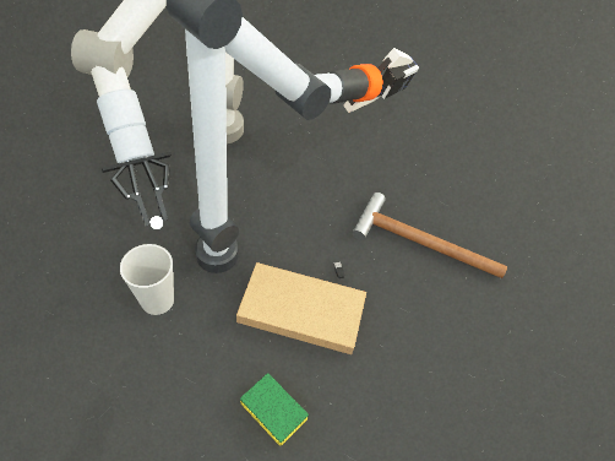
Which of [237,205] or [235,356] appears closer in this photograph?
[235,356]

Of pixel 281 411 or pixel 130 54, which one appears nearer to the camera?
pixel 281 411

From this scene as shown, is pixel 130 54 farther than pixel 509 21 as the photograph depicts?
No

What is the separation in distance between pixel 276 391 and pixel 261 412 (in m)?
0.039

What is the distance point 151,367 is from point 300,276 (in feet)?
0.964

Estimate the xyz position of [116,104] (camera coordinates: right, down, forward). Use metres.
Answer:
(-0.315, -0.207, 0.853)

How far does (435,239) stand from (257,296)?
1.183 feet

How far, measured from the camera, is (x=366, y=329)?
903 mm

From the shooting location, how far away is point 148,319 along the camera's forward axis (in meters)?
0.879

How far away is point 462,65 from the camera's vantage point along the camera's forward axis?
137.9 centimetres

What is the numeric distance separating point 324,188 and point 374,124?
0.237m

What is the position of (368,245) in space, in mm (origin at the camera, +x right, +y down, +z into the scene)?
(117, 30, 1009)

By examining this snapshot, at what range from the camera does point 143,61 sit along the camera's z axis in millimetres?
1287

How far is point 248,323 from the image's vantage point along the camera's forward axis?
87.9 centimetres

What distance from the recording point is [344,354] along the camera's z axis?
0.871 m

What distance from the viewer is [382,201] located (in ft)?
3.455

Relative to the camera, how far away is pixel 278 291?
90.1cm
